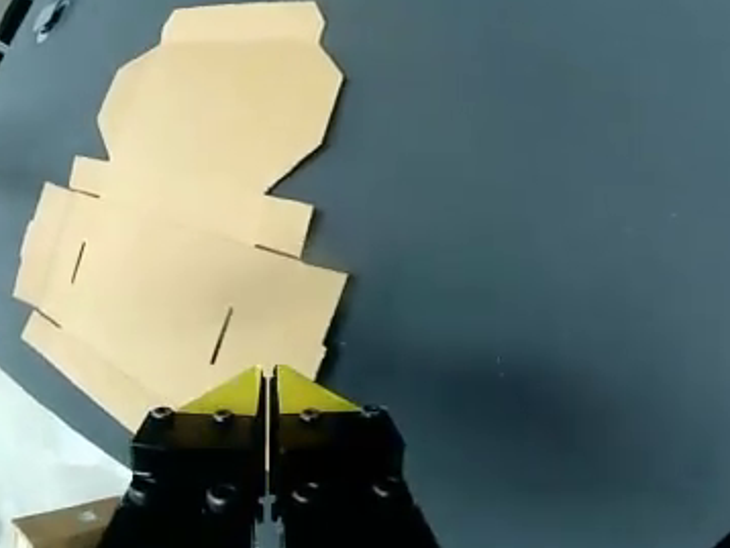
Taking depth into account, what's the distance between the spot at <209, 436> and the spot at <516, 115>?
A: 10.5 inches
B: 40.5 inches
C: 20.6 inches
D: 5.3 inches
A
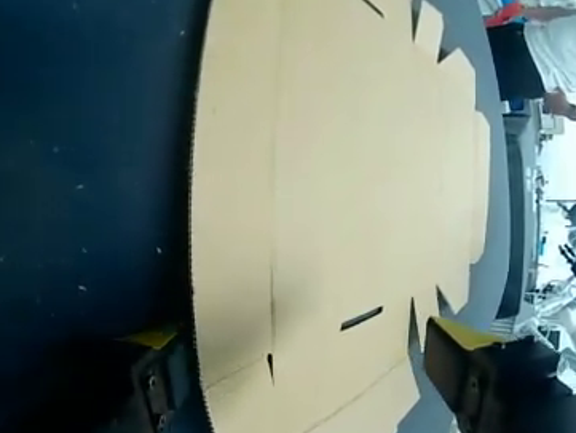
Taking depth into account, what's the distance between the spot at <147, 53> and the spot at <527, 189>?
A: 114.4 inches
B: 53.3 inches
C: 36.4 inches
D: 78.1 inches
B
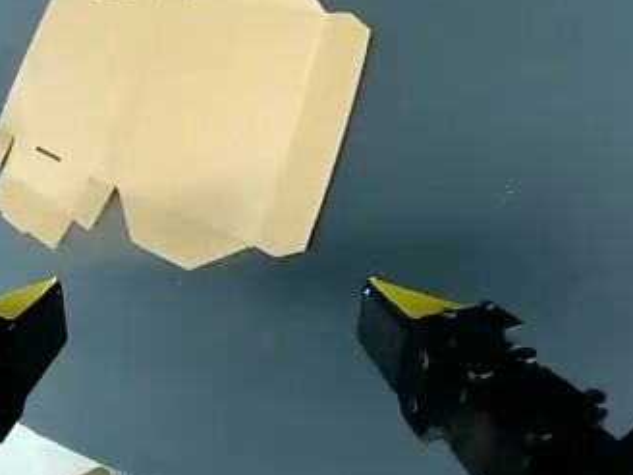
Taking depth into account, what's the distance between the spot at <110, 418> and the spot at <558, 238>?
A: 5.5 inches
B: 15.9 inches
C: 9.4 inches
B
